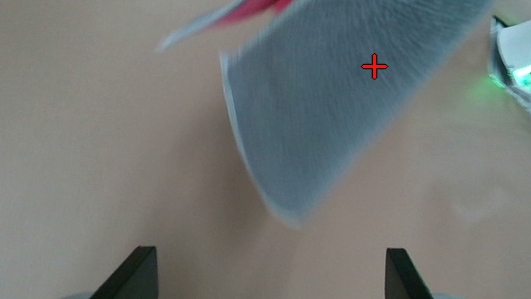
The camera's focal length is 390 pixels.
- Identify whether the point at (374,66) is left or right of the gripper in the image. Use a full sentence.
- The lateral correction needed for the point at (374,66) is to the right.
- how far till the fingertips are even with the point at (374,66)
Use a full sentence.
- The axial distance from the jaws to the point at (374,66) is 0.4 inches.
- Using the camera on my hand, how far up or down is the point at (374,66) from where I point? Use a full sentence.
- Measured in the wrist cam image, the point at (374,66)'s vertical distance from the end effector's aim line is 3.2 inches up.
